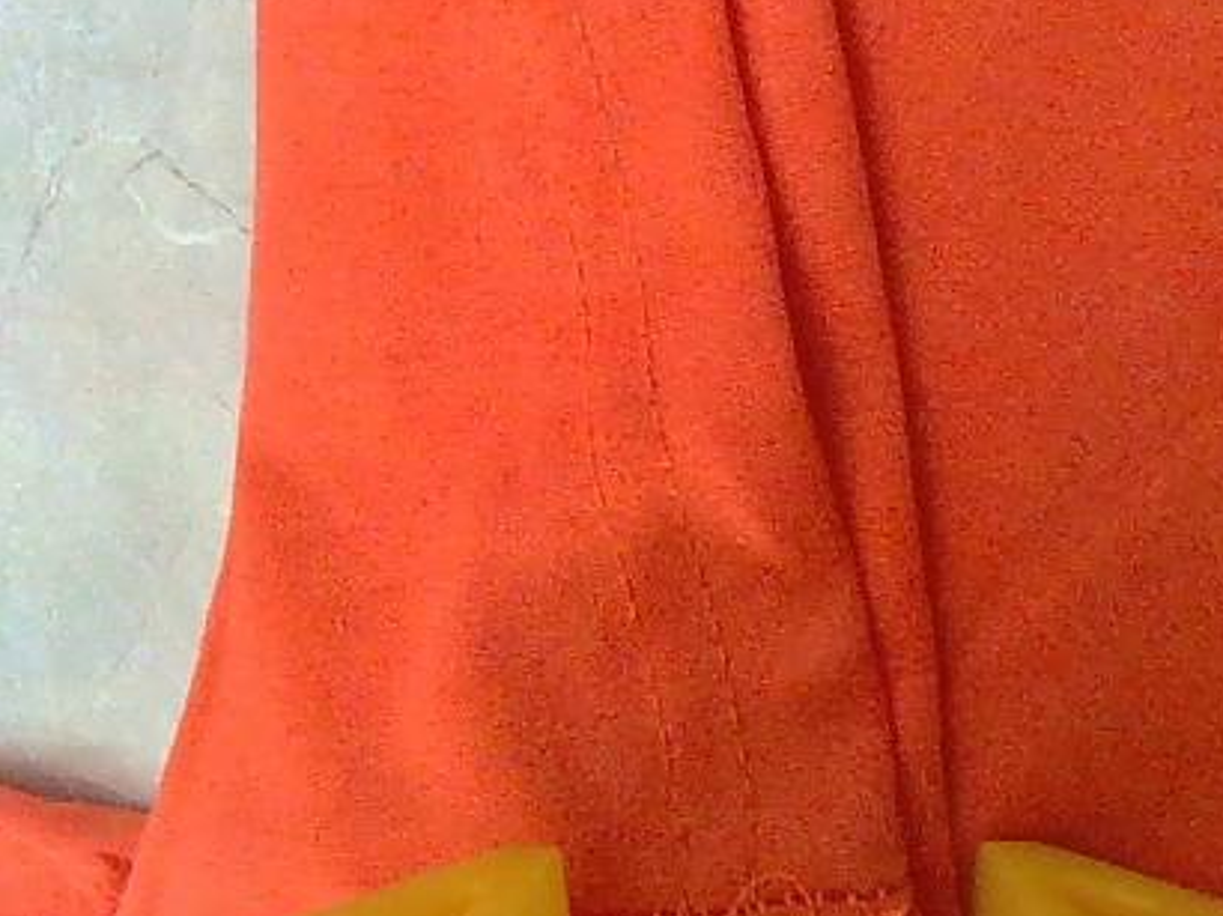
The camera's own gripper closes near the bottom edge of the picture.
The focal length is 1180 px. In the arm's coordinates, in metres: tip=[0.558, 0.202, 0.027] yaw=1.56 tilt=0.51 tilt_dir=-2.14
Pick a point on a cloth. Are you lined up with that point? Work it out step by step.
Cloth: at (944, 326)
Spot straight below the gripper: (766, 905)
Gap right in the picture ≈ 0.013 m
Gap up in the picture ≈ 0.046 m
Picture right, in the arm's axes = (cos(yaw), sin(yaw)) = (cos(1.56), sin(1.56)) = (0.011, 1.000)
Picture up, in the arm's axes = (-sin(yaw), cos(yaw)) = (-1.000, 0.011)
Move = gap right · picture right + gap up · picture up = 0.013 · (0.011, 1.000) + 0.046 · (-1.000, 0.011) = (-0.046, 0.014) m
New position = tip + move = (0.558, 0.202) + (-0.046, 0.014) = (0.512, 0.216) m
Distance to move = √((-0.046)² + 0.014²) = 0.048 m
Lined up (within 0.02 m)? 0.048 ≥ 0.02, so no
